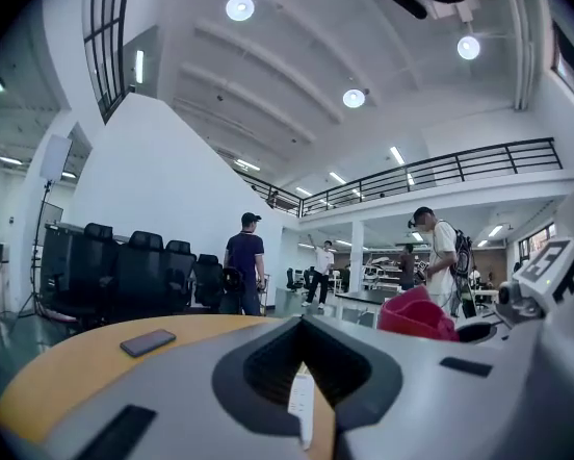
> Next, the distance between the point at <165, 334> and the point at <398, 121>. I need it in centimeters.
665.1
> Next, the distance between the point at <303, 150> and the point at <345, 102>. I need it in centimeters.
337.3
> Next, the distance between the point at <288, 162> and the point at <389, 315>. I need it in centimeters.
775.6
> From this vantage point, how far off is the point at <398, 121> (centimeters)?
389.5
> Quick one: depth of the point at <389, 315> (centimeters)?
11.5
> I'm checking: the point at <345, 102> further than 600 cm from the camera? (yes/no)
no
